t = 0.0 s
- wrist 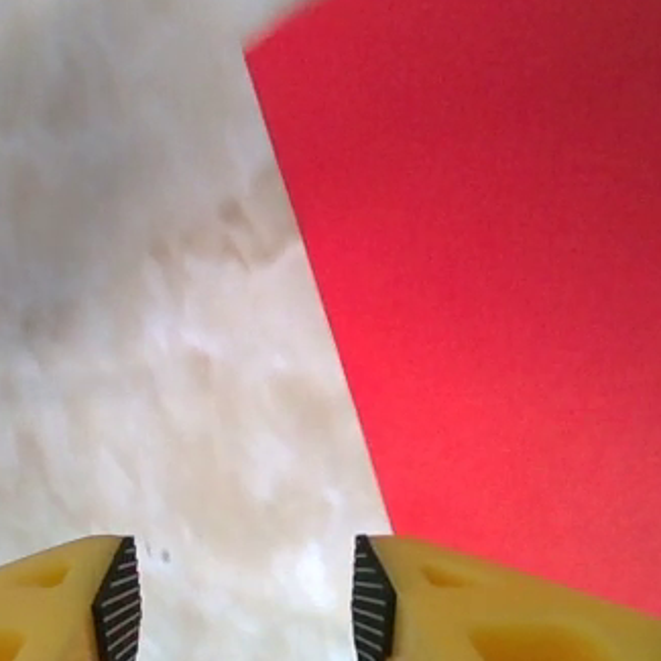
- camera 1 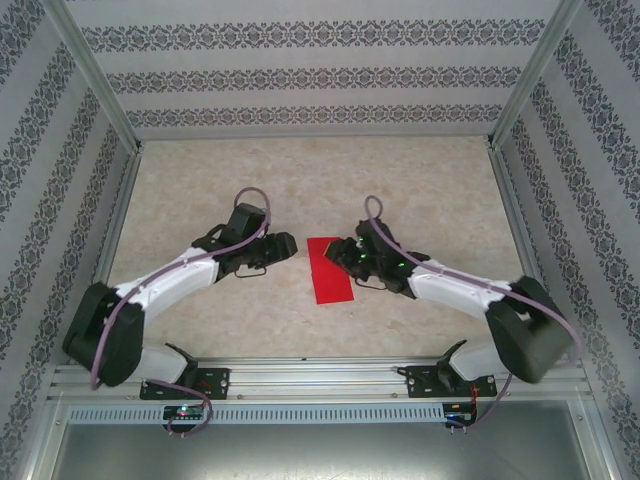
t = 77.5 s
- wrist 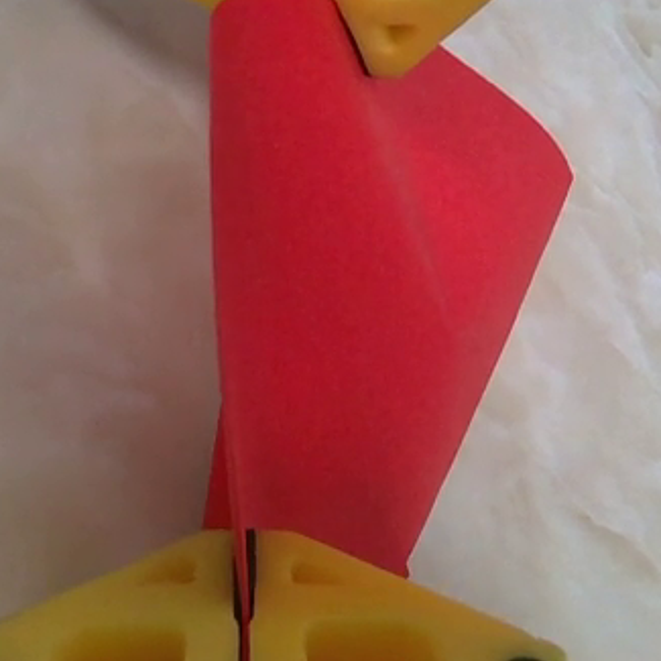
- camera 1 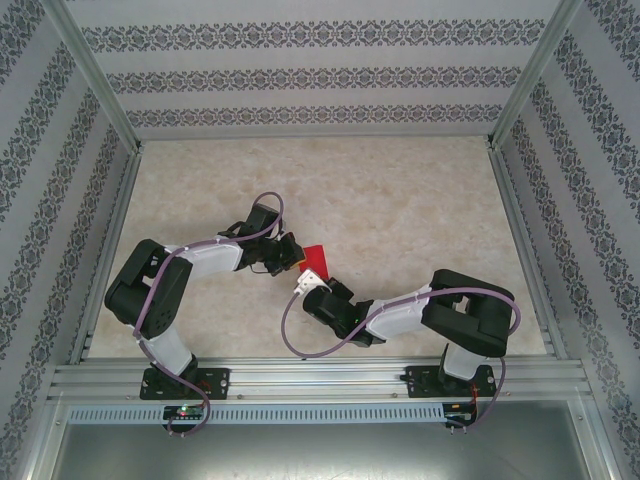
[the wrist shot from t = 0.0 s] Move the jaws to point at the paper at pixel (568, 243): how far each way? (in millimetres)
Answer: It needs 63 mm right and 10 mm up.
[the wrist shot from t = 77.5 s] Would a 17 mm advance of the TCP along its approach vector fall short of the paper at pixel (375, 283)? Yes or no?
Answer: Yes
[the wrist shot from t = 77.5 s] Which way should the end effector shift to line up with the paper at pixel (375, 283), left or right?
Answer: Right!
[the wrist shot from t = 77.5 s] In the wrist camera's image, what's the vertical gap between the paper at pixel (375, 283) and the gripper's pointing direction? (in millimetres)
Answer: Jog 24 mm up.
